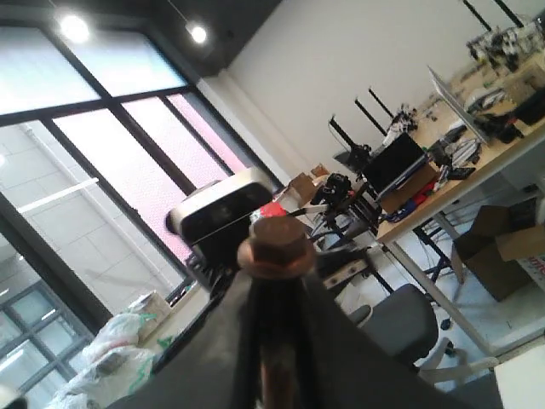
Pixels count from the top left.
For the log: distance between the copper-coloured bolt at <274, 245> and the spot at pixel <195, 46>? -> 4.96 meters
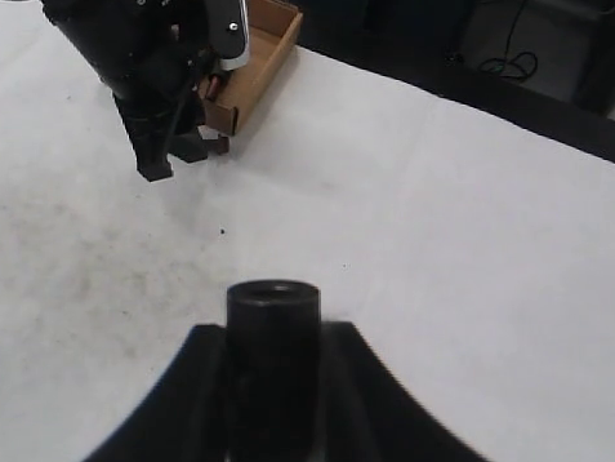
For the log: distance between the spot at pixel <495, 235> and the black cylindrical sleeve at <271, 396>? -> 0.50 meters
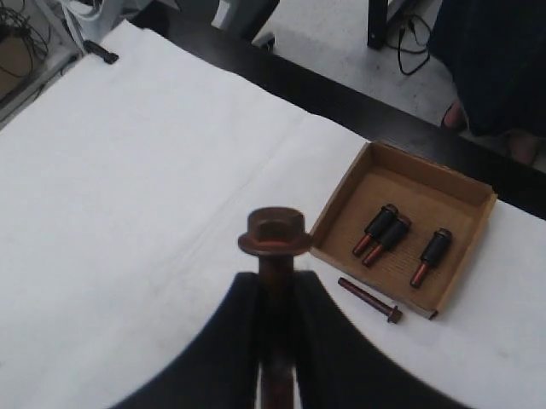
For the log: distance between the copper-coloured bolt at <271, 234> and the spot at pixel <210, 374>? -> 0.04 meters
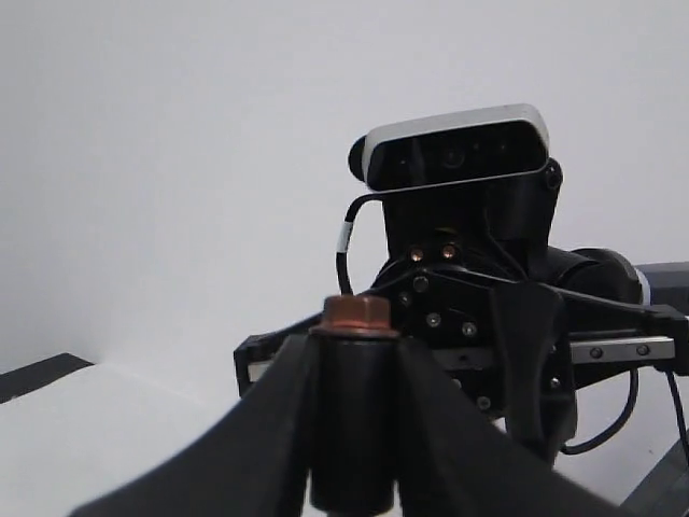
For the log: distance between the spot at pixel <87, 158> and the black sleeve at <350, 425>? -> 0.81 meters
